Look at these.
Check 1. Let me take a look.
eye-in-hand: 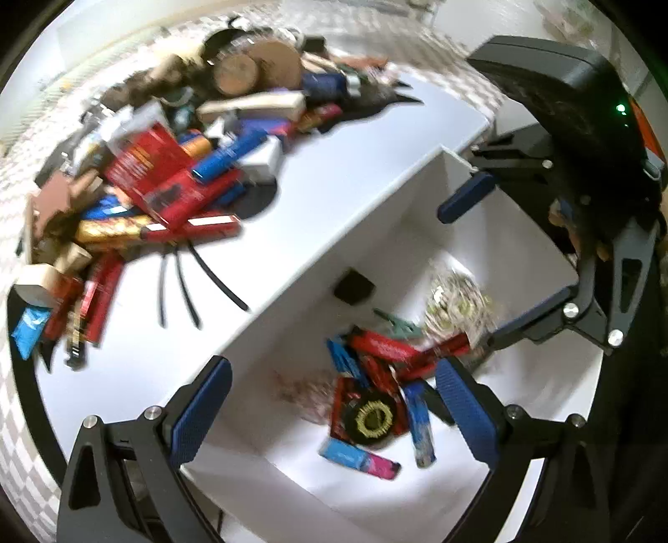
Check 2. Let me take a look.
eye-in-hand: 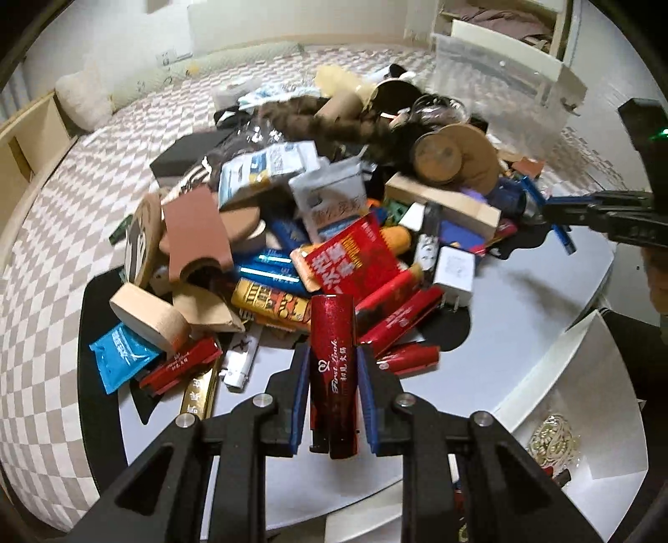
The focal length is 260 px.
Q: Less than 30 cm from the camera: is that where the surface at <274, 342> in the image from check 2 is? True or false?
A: True
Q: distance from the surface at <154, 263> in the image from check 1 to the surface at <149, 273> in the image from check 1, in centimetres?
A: approx 1.4 cm
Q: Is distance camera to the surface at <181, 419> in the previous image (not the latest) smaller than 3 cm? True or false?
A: False
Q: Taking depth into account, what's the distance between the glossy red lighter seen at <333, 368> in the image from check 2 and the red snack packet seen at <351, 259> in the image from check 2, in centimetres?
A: 8.8 cm or so.
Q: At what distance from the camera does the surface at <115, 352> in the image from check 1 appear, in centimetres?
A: It's 22.3 cm away.
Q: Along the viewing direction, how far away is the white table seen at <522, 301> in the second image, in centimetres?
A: It's about 19.0 cm away.
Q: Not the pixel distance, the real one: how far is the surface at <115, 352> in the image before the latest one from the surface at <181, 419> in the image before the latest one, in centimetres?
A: ~27.4 cm
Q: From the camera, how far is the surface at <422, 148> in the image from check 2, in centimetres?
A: Around 20.9 cm.
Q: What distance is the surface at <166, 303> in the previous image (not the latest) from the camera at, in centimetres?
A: Approximately 25.4 cm.
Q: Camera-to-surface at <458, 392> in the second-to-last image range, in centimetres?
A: About 8.2 cm from the camera.
